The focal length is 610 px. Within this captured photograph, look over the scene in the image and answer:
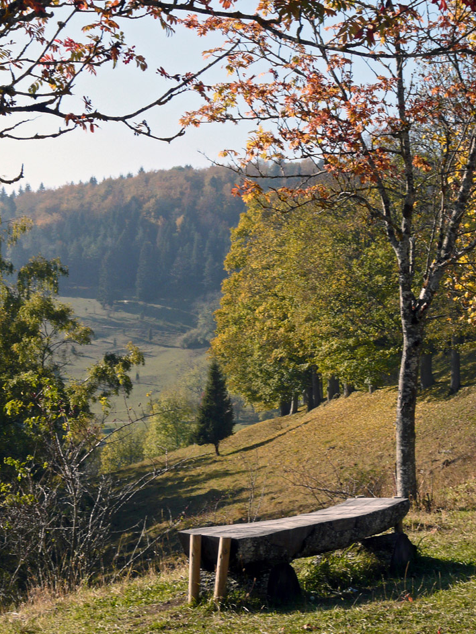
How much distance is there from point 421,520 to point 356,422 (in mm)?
20045

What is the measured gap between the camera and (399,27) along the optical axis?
8.06 meters

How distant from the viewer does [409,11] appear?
5.30 meters

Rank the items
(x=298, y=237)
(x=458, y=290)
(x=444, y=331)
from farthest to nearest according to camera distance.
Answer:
(x=298, y=237), (x=444, y=331), (x=458, y=290)

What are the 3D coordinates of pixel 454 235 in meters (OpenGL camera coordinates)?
(3.47, 1.31, -9.76)

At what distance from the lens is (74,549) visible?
27.4 feet

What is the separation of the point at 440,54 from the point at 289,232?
2792cm

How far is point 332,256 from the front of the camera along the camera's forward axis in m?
28.1

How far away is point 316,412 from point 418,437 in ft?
43.1

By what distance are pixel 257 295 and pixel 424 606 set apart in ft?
102

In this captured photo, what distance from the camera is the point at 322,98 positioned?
30.0ft

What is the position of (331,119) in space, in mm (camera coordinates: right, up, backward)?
(1363, 2867, -8826)

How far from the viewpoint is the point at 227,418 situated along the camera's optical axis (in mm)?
41702

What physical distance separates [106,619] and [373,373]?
21.8m

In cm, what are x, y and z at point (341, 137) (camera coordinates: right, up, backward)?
(146, 254, -860)

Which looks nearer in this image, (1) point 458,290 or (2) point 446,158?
(2) point 446,158

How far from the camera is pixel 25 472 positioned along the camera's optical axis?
35.5 feet

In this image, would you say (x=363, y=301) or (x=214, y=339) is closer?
(x=363, y=301)

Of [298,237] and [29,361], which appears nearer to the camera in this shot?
[29,361]

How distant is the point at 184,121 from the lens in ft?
30.5

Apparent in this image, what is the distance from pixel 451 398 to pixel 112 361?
46.9 ft

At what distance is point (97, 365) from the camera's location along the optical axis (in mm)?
22765

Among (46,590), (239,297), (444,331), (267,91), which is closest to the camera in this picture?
(46,590)
